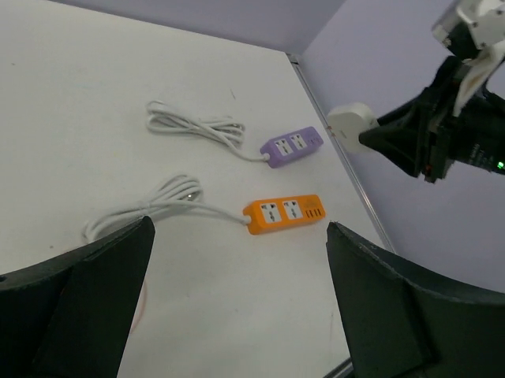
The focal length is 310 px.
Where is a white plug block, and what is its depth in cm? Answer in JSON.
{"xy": [355, 118], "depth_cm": 34.0}
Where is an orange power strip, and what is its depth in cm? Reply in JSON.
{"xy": [274, 214], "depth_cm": 50.9}
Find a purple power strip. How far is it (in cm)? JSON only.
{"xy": [285, 149], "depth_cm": 60.0}
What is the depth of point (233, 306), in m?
0.434
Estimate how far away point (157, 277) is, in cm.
39.7
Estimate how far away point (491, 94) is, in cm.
24.9
